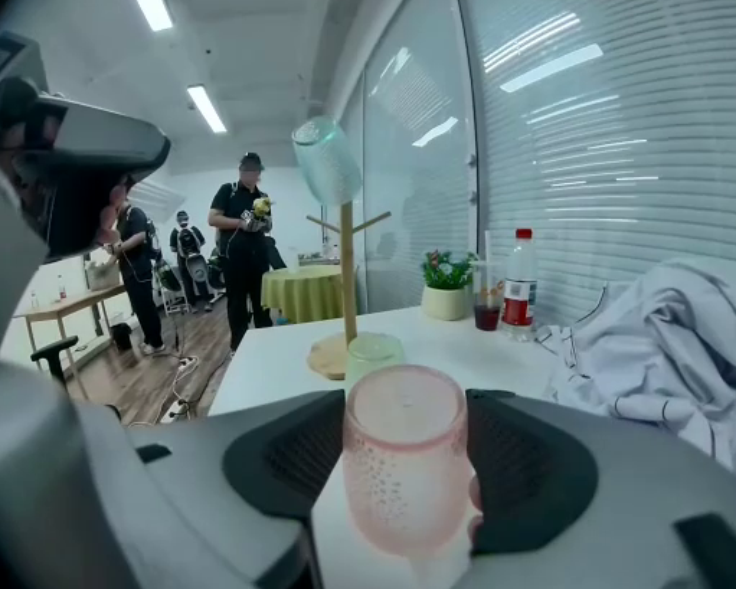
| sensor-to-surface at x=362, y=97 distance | 132.0 cm |
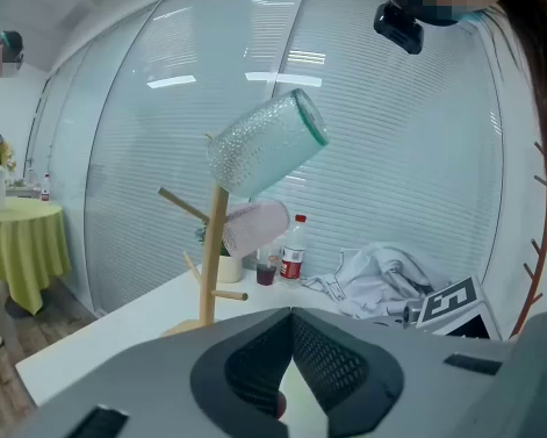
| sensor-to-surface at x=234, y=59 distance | 59.1 cm |
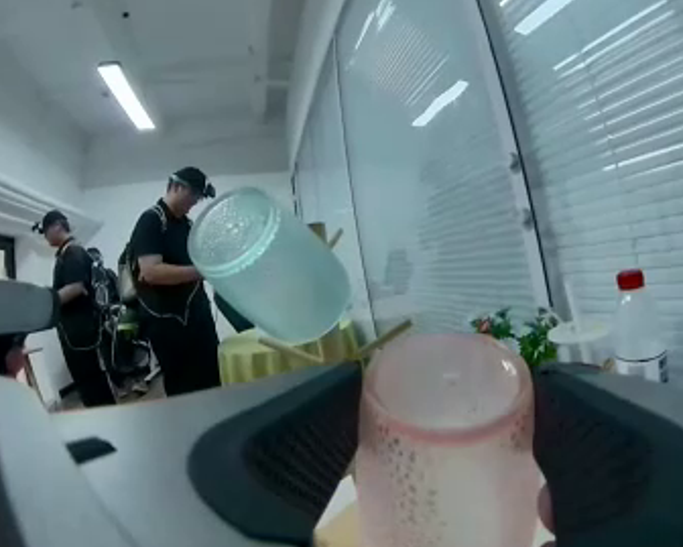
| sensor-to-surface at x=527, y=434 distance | 8.0 cm |
